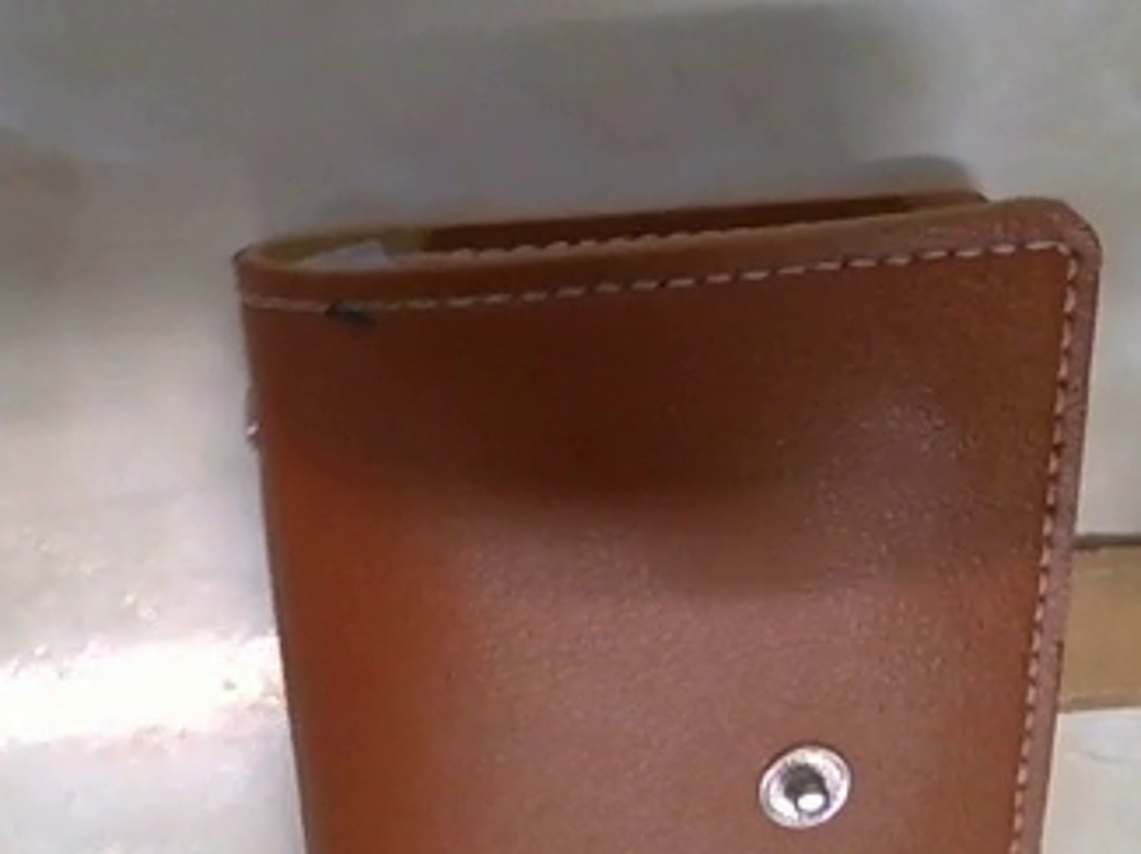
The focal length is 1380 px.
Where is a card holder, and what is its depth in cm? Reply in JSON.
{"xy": [659, 736], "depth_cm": 13.1}
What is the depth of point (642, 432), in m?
0.119
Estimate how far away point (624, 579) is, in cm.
12.5
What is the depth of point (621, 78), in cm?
13.1
